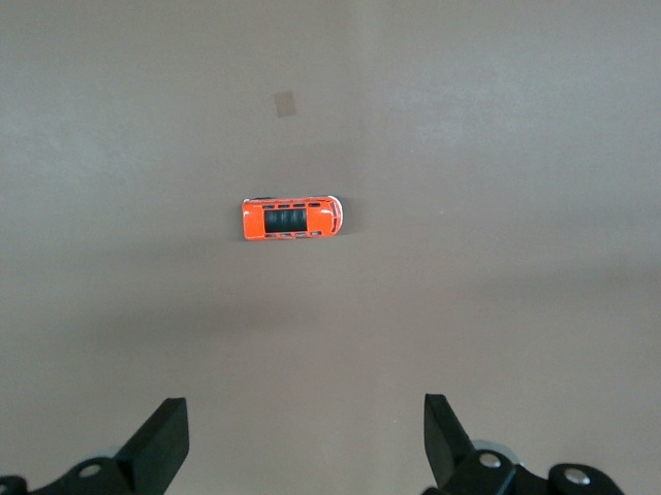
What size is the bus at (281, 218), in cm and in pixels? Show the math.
Actual size ≈ 12.1 cm
Edges: (243, 219), (342, 217)
Size in pixels = √((342 − 243)² + (219 − 217)²) = 99 px
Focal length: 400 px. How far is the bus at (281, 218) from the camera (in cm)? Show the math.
Distance = focal length × actual size / size in pixels = 400 × 12.1 / 99 = 48.9 cm
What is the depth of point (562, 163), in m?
0.521
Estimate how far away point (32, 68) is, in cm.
48.6
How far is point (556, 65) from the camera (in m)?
0.496
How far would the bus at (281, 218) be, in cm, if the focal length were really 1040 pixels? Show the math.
Distance = focal length × actual size / size in pixels = 1040 × 12.1 / 99 = 127.1 cm
